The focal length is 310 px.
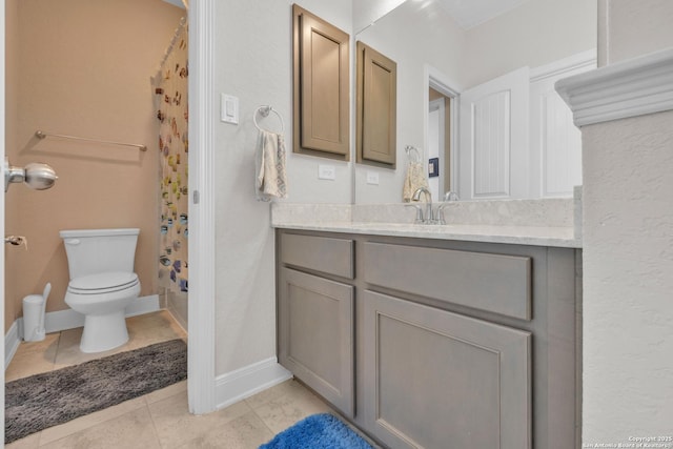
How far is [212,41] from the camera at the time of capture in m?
1.35

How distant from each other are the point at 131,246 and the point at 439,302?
247cm

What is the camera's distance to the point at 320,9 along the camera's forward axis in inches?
69.4

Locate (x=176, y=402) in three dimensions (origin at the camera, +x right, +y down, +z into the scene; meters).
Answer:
(-0.75, 0.84, 1.44)

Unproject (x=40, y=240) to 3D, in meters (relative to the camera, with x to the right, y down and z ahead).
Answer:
(-2.14, 0.11, 2.21)

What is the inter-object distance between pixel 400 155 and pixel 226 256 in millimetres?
1066

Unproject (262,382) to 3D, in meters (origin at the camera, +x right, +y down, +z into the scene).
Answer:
(-0.37, 0.80, 1.54)

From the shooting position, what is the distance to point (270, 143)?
1461mm

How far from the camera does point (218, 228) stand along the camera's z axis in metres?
1.39

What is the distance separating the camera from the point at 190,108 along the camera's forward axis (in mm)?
1366

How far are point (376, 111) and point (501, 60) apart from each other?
718mm

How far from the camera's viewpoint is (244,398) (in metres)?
1.47

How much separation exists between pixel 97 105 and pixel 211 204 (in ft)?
6.26

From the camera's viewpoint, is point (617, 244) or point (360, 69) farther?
point (360, 69)

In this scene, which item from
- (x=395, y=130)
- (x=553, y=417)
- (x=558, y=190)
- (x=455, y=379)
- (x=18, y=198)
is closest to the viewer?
(x=553, y=417)

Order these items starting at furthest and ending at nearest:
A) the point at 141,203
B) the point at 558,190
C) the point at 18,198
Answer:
the point at 141,203 → the point at 18,198 → the point at 558,190

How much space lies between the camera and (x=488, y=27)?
1.33 metres

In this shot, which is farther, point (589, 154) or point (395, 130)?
point (395, 130)

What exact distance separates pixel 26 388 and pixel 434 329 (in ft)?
6.51

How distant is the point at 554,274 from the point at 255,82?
1456 mm

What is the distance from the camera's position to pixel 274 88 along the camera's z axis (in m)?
1.58

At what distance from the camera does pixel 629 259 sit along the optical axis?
431 millimetres

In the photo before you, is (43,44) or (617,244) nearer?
(617,244)
